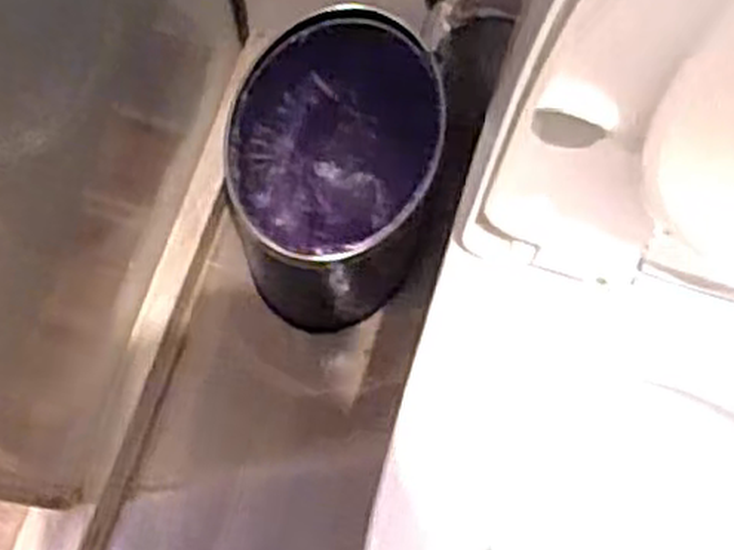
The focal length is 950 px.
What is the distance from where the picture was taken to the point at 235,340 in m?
1.065

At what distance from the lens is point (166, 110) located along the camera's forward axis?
1.068 metres

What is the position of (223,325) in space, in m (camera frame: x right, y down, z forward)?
(-0.161, 0.057, 1.067)

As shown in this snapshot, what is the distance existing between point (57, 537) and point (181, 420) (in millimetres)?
175

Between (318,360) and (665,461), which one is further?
(318,360)

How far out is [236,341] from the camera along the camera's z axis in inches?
41.89

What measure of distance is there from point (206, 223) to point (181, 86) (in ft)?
0.524

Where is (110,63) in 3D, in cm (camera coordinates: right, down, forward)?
(-27.9, -23.0, 102.6)

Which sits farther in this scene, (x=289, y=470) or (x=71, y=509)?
(x=289, y=470)

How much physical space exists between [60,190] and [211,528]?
0.396 m

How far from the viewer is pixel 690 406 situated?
77.6 centimetres

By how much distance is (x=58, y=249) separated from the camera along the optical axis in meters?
1.029

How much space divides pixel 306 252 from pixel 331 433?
0.962ft

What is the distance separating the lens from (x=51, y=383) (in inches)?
41.29

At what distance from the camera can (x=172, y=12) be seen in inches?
41.11

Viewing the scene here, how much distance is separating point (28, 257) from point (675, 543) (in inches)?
27.53

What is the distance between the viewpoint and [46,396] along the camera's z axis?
3.441 ft

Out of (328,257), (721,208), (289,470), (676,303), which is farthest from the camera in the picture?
(289,470)

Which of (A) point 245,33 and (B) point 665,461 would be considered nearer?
(B) point 665,461

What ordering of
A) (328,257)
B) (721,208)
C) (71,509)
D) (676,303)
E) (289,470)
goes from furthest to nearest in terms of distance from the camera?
(289,470) > (71,509) > (328,257) > (676,303) > (721,208)

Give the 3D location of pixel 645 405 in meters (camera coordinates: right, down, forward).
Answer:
(0.229, 0.107, 0.789)

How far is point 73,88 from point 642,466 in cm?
68.5

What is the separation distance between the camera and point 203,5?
1056 mm
